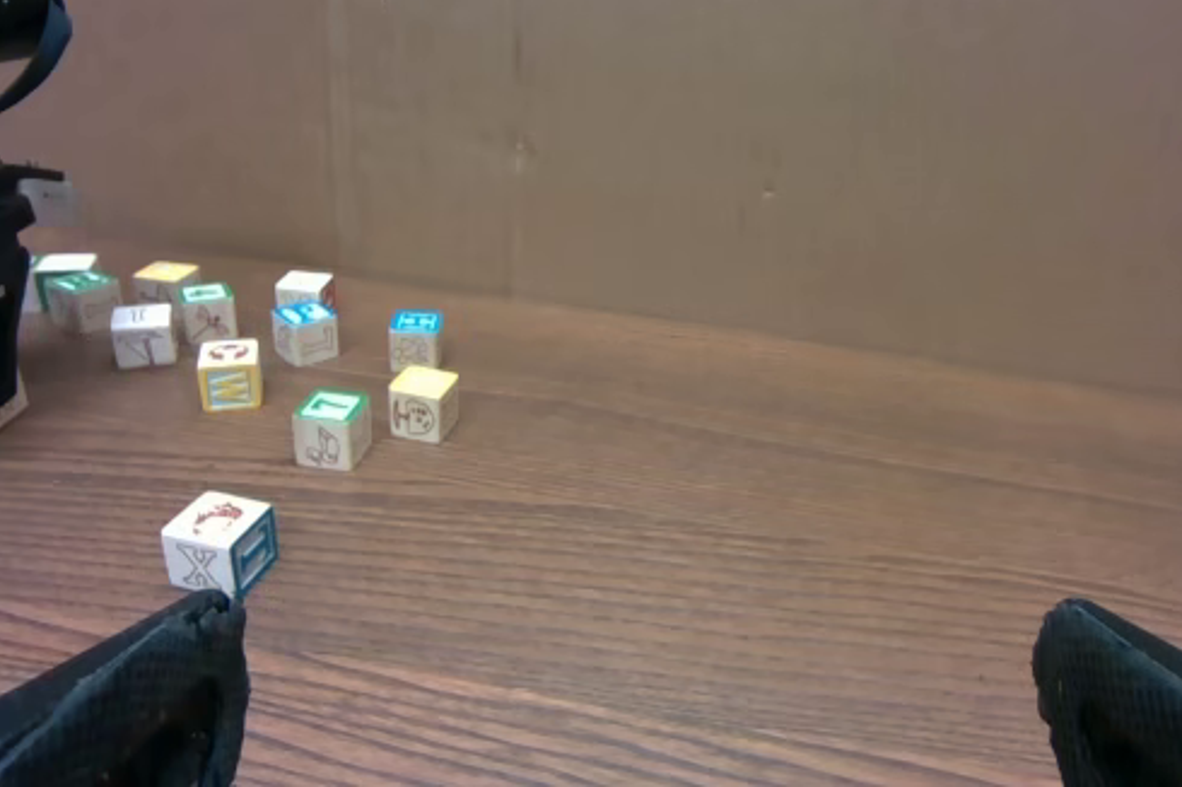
Does the white cube at pixel (302, 319) measure less than 0.08 m from side to side? Yes or no?
Answer: yes
distance camera the white cube at pixel (302, 319)
In metres, please. Leave out the unit.
Answer: 0.497
How far does the cream cube at pixel (143, 324) lie from the point of view of this shot? In metres, please. Leave out the unit.
Answer: 0.468
